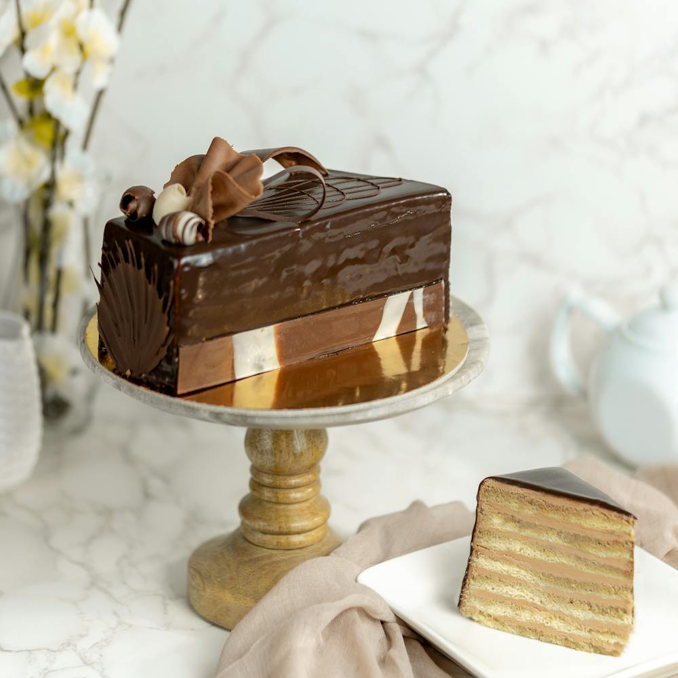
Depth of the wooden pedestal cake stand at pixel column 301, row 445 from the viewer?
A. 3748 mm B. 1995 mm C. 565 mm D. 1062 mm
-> D
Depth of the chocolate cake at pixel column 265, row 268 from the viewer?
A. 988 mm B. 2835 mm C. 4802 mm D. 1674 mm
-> A
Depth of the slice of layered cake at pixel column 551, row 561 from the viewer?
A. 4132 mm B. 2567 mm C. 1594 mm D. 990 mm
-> D
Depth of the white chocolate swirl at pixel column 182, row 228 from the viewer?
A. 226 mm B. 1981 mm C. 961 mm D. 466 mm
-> C
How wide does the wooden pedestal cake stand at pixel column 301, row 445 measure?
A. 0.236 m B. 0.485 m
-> A
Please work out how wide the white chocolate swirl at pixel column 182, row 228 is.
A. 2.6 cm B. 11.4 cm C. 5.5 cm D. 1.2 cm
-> A
